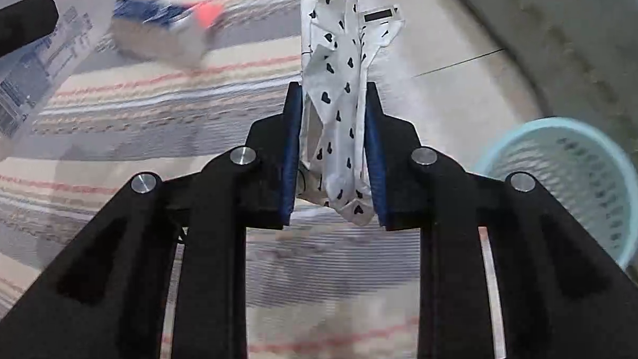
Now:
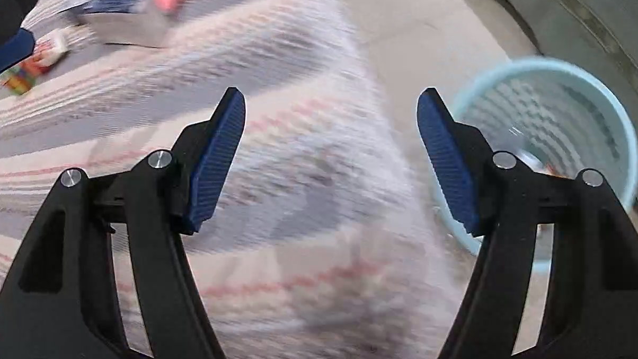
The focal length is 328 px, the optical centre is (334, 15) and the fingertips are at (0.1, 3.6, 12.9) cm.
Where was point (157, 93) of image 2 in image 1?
[190, 121]
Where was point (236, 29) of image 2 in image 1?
[279, 64]
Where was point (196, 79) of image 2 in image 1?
[235, 113]
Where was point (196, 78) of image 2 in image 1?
[235, 112]
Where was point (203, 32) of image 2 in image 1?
[241, 61]
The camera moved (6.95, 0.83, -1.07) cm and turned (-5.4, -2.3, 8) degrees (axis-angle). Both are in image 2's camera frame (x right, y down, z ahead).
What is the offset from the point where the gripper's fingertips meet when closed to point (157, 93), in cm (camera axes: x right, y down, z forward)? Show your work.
Match in image 1: (190, 121)
Lens distortion: too large to triangulate
Depth by eye ≈ 28.6 cm
Right of the camera ≈ -17.6 cm
Down from the camera ≈ 7.8 cm
Offset = (right, down, depth) − fingertips = (-17.6, 7.8, 28.6) − (0.1, 3.6, 12.9) = (-17.7, 4.2, 15.7) cm
Between the fingers? no
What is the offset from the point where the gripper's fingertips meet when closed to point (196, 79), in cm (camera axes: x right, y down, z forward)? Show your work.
Match in image 1: (235, 113)
Lens distortion: too large to triangulate
Depth by eye ≈ 28.8 cm
Right of the camera ≈ -13.1 cm
Down from the camera ≈ 6.1 cm
Offset = (right, down, depth) − fingertips = (-13.1, 6.1, 28.8) − (0.1, 3.6, 12.9) = (-13.2, 2.5, 15.9) cm
Between the fingers? no
